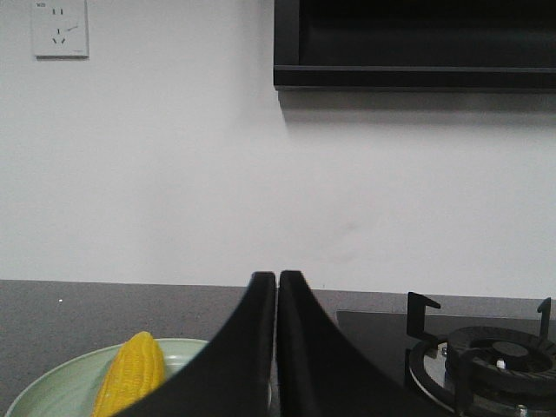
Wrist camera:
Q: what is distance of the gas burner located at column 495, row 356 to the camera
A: 0.417 meters
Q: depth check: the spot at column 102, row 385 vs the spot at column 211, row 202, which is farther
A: the spot at column 211, row 202
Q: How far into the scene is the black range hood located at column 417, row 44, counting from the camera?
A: 0.649 meters
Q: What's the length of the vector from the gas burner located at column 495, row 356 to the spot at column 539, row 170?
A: 0.404 meters
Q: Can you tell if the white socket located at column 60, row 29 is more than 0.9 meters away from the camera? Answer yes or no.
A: no
